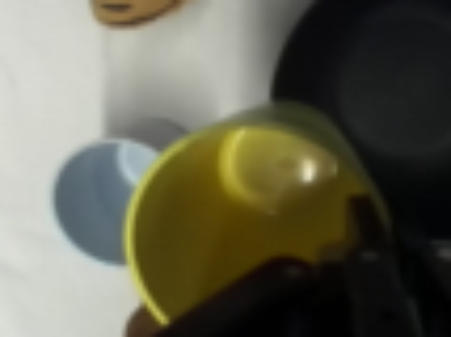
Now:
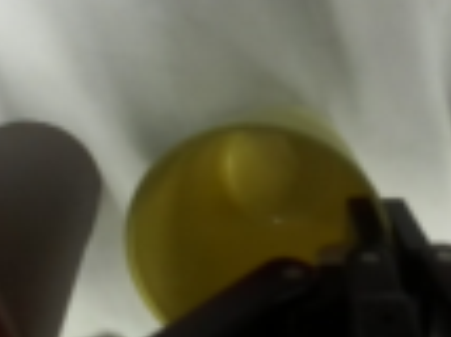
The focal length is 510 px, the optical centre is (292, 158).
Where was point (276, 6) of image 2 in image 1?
[7, 12]
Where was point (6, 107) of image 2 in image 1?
out of view
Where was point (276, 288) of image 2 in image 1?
on the gripper
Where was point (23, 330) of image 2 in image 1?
on the gripper
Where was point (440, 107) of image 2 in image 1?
[96, 113]
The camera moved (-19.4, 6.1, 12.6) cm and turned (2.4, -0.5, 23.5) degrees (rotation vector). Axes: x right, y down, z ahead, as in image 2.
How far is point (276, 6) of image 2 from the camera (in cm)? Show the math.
Same point in image 1: (7, 12)
Lens distortion: small
Without the rotation = (7, 12) rotated by (-2.4, 0.5, -23.5) degrees = (-15, 158)
Parallax in x = -15 - 276 = -291 px
Pixels from centre = -15 - 292 = -307 px
Depth = (focal length * move right - pixels from centre * move ahead) / parallax = (510 * (-19.4) - (-307) * 12.6) / (-291) = (-9894 - (-3868.2)) / (-291) = -6025.8 / (-291) = 20.7 cm
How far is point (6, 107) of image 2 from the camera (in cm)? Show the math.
Same point in image 1: out of view, so can't triangulate
Estimated depth ≈ 20.7 cm
